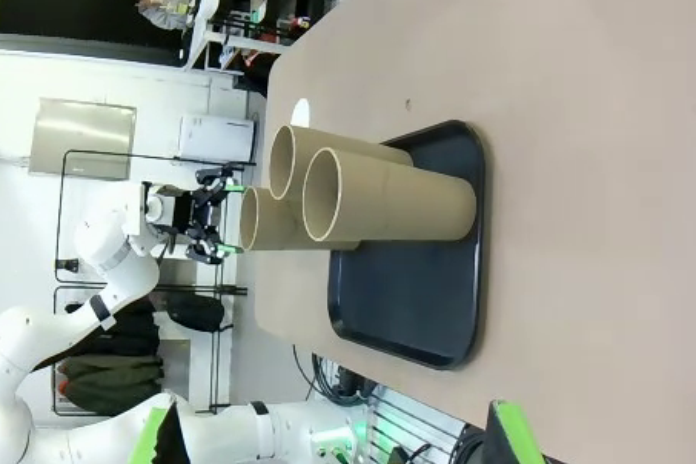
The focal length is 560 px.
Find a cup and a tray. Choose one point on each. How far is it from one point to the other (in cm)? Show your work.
Cup: at (360, 198), depth ≈ 47.8 cm
Tray: at (404, 298), depth ≈ 65.8 cm
Gap across the image ≈ 11.8 cm
Depth gap = 65.8 - 47.8 = 18.0 cm
Total distance = √(gap across the image² + depth gap²) = √(11.8² + 18.0²) = 21.5 cm
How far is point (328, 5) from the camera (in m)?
3.08
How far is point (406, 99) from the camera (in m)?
0.68
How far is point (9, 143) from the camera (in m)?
3.70
